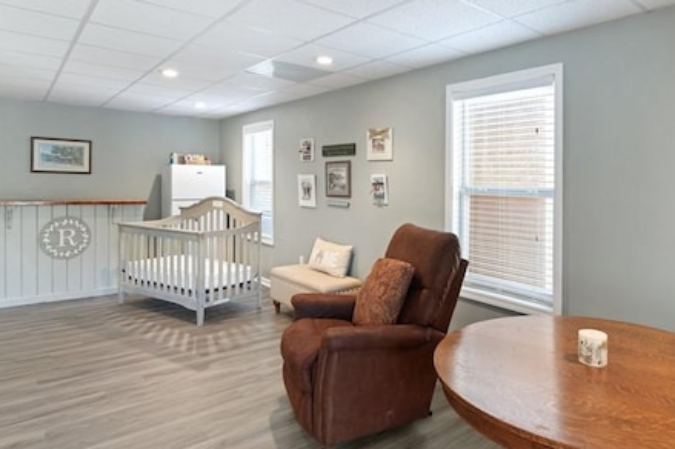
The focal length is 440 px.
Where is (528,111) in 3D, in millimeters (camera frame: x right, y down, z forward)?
(1398, -827, 3043)

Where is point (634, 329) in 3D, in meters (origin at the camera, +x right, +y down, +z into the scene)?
(1.37, 0.49, 1.92)

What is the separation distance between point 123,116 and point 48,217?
1.88 metres

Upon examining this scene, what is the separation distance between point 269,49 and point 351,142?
1.50 metres

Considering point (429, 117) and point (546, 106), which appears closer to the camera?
point (546, 106)

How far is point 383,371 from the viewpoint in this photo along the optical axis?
2.50 meters

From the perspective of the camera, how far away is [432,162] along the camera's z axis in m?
3.76

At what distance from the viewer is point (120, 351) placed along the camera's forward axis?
4.13m

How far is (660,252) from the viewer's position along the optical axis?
234 centimetres

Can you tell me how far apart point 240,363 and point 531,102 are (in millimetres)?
3025

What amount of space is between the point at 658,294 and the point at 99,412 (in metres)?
3.44

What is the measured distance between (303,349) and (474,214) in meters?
1.79

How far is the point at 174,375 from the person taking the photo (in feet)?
11.8

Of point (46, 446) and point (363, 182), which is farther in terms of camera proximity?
point (363, 182)

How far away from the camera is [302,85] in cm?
466

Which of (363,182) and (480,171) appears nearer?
(480,171)

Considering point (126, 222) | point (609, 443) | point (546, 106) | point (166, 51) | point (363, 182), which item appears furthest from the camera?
point (126, 222)

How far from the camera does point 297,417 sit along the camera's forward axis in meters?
2.74

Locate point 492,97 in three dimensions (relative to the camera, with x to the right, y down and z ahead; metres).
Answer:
(1.22, -0.99, 3.28)

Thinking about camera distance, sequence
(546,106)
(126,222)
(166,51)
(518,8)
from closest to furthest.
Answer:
1. (518,8)
2. (546,106)
3. (166,51)
4. (126,222)

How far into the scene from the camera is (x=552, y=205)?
291 centimetres

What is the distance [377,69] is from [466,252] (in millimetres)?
1818

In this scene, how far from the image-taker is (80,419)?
3.01 m
